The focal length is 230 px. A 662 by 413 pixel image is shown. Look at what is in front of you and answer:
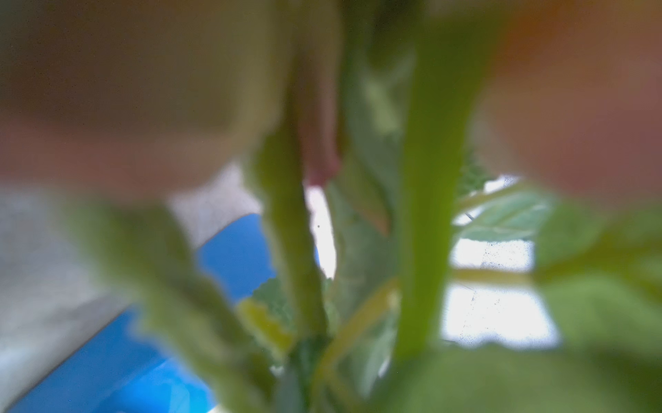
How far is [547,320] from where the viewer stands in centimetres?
6.1
